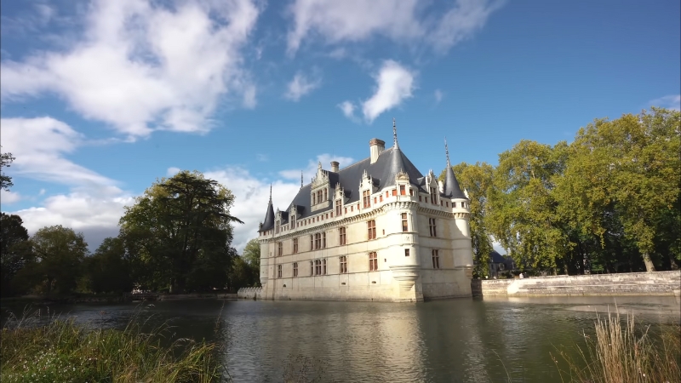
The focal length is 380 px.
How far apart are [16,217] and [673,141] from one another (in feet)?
208

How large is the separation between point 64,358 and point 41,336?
3.35 meters

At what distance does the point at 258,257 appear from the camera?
66.4 m

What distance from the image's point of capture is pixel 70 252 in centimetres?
4438

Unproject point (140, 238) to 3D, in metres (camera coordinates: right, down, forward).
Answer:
(-21.75, 5.12, 41.59)

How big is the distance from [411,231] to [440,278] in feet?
18.4

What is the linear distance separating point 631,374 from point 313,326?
11108 millimetres

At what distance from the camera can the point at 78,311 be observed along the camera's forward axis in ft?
84.8

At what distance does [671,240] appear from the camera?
27922 millimetres

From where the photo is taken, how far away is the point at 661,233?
2689 centimetres

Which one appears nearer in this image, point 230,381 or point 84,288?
point 230,381

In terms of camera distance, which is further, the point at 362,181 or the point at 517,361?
the point at 362,181

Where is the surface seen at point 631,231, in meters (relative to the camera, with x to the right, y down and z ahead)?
(20.28, 2.82, 26.75)

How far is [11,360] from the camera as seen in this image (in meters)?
7.40

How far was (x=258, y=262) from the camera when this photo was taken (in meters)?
64.9

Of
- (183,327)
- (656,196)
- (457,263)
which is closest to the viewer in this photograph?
(183,327)

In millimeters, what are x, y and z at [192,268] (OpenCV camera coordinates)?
(-15238, 7949, 39562)

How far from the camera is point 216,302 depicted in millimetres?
34719

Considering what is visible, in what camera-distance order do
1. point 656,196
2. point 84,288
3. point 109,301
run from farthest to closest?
point 84,288 > point 109,301 > point 656,196

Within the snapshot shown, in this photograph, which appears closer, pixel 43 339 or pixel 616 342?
pixel 616 342

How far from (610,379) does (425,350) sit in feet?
17.0

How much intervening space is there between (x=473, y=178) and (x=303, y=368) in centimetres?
3570

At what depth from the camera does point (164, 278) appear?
39875 millimetres
